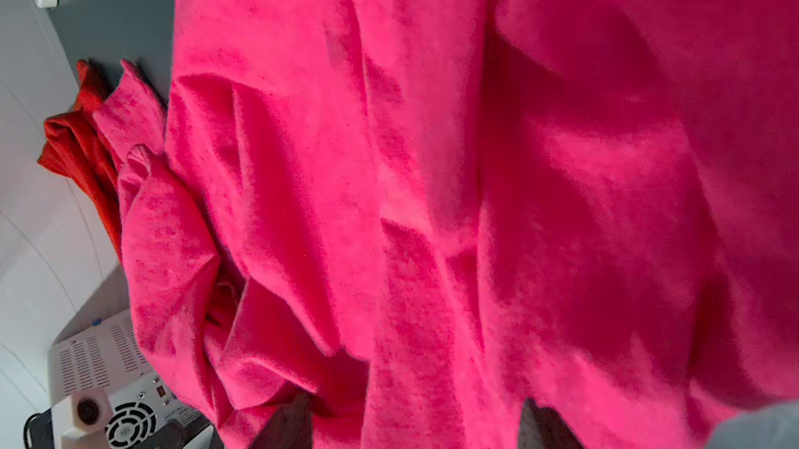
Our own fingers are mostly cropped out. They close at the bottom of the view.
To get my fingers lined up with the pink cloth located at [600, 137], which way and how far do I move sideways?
Roughly 4.3 centimeters to the right.
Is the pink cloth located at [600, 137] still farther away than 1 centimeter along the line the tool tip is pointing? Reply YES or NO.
YES.
